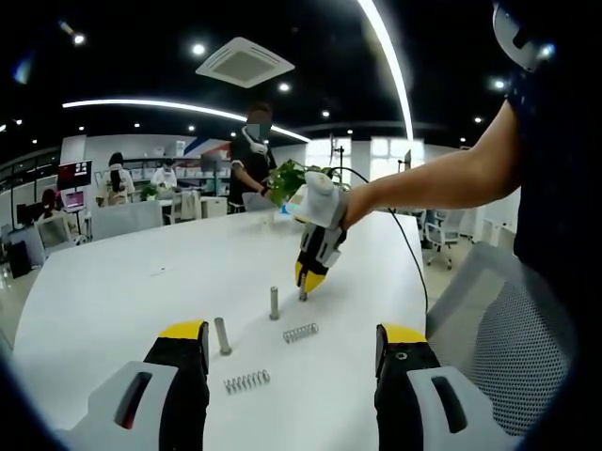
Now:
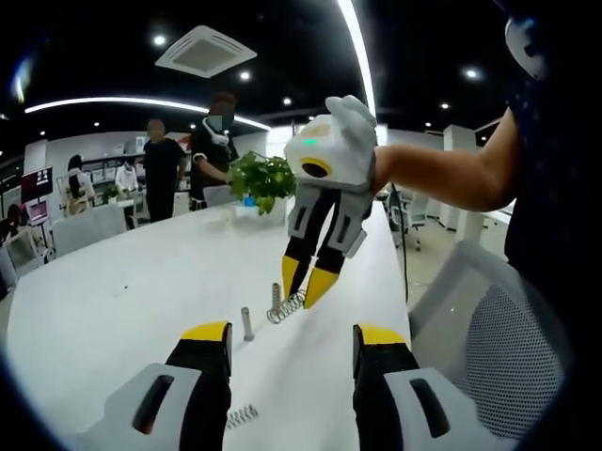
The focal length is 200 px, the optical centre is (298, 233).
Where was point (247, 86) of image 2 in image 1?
[287, 98]
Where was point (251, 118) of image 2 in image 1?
[291, 130]
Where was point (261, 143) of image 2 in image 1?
[301, 155]
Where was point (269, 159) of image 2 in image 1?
[307, 167]
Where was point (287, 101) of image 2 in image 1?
[326, 114]
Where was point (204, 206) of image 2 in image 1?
[242, 210]
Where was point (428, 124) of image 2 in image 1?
[463, 139]
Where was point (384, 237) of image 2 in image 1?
[413, 248]
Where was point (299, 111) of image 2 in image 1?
[338, 124]
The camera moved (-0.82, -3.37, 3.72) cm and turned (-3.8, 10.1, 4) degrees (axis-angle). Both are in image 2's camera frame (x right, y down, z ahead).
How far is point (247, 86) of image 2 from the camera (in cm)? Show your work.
Same point in image 1: (287, 98)
Lens distortion: too large to triangulate
Depth ≈ 311.9 cm
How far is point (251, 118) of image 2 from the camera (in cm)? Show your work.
Same point in image 1: (291, 130)
Lens distortion: too large to triangulate
Depth ≈ 472.9 cm
